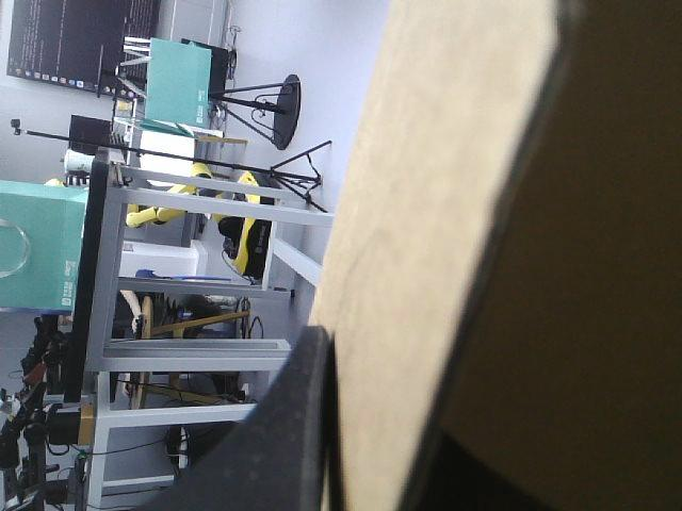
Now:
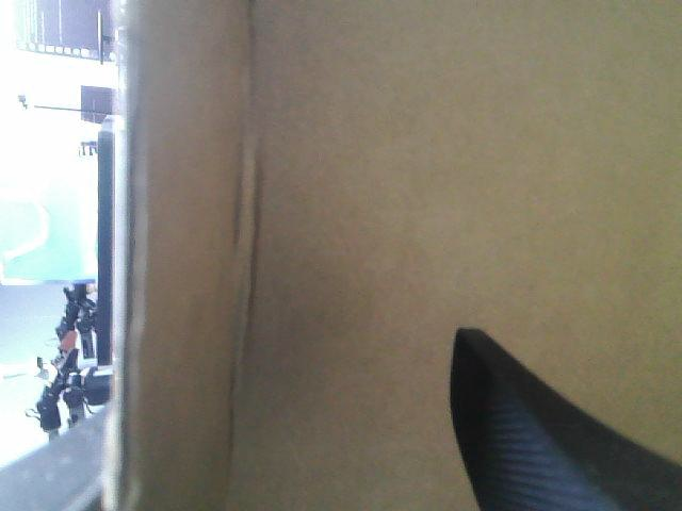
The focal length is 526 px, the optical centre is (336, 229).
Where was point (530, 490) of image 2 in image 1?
on the gripper
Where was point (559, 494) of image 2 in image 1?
on the gripper
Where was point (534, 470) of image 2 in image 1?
on the gripper
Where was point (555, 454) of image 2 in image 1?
on the gripper
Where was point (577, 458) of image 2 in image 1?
on the gripper
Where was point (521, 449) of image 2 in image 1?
on the gripper
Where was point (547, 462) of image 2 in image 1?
on the gripper
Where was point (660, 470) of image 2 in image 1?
on the gripper
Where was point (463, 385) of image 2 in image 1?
on the gripper
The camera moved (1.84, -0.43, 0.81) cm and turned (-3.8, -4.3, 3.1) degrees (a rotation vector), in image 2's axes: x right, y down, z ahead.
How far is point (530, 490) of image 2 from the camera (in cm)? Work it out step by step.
In image 1: it moves with the camera, so can't triangulate
Estimated depth ~ 7.8 cm
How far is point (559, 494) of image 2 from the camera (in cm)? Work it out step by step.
In image 1: it moves with the camera, so can't triangulate
Estimated depth ~ 6.8 cm
